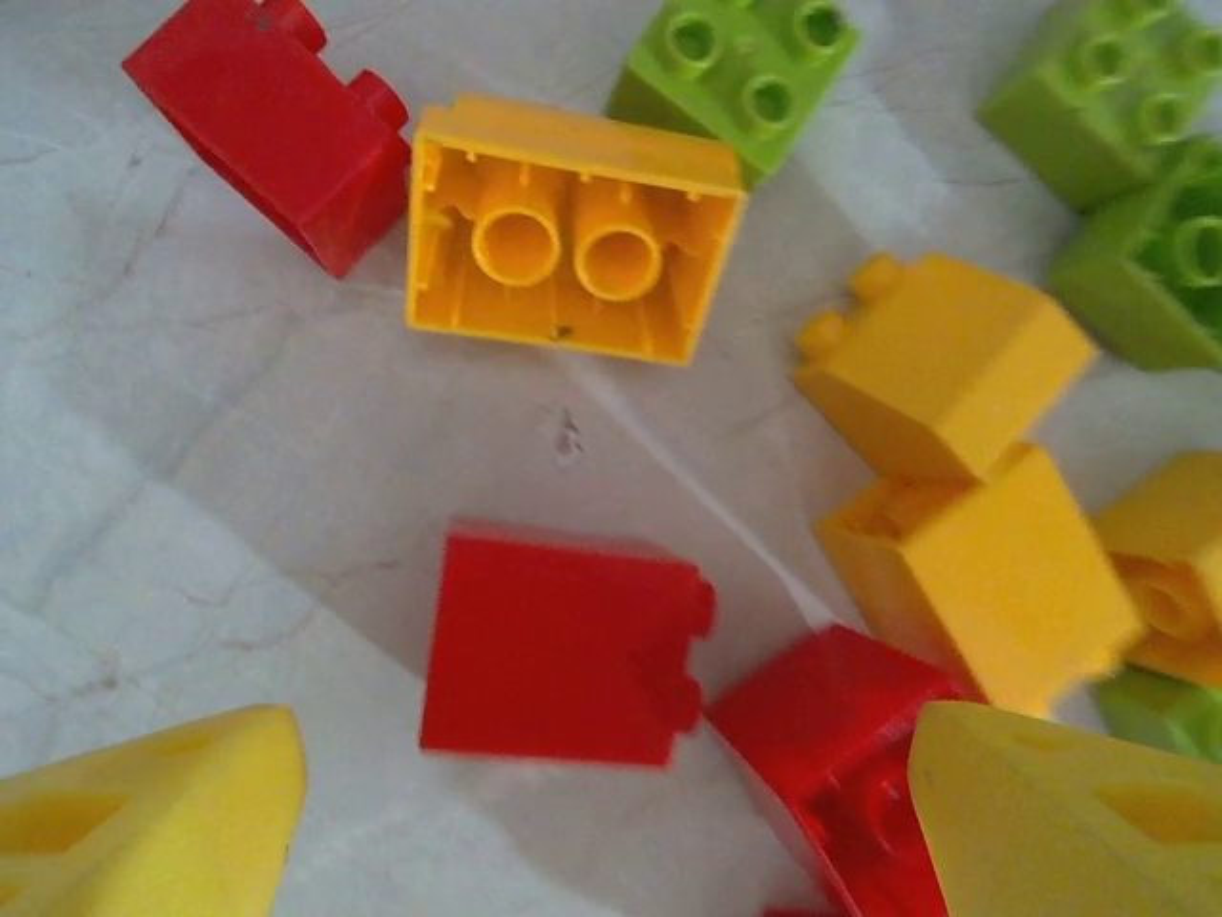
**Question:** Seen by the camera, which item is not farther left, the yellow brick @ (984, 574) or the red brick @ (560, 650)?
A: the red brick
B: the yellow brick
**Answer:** B

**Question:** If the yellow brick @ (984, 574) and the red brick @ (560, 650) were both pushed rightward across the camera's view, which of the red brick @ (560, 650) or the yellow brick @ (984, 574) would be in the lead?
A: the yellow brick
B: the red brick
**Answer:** A

